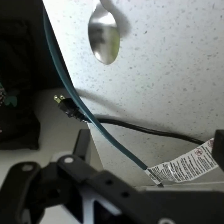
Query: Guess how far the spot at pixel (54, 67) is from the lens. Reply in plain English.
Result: In this image, the depth of the spot at pixel (54, 67) is roughly 69.9 centimeters.
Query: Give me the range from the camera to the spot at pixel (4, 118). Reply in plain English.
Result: From the viewpoint of this photo, the spot at pixel (4, 118) is 57.0 centimeters away.
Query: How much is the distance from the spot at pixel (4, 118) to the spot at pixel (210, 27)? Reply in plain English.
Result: Taking depth into account, the spot at pixel (4, 118) and the spot at pixel (210, 27) are 51.0 centimeters apart.
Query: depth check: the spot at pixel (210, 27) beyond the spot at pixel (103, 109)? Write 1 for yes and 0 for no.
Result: 0
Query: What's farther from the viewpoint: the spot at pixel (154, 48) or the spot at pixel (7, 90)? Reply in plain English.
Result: Seen from the camera, of the spot at pixel (154, 48) and the spot at pixel (7, 90) the further one is the spot at pixel (7, 90).
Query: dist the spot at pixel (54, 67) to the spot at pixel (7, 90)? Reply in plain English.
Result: The actual distance between the spot at pixel (54, 67) and the spot at pixel (7, 90) is close to 17.0 centimeters.
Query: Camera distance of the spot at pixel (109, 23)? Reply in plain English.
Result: From the look of it, the spot at pixel (109, 23) is 22.9 centimeters from the camera.
